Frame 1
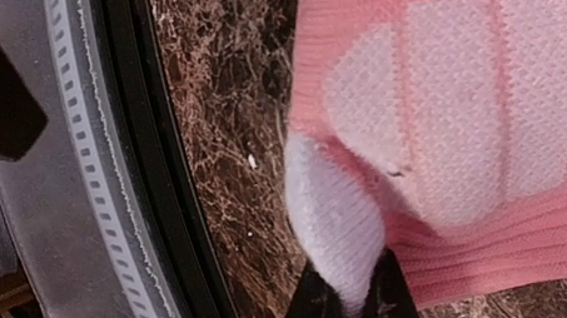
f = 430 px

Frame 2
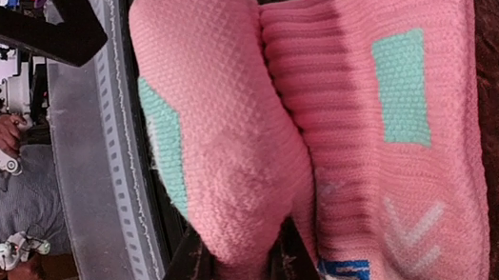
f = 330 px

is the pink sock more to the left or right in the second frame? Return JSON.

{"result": "right"}

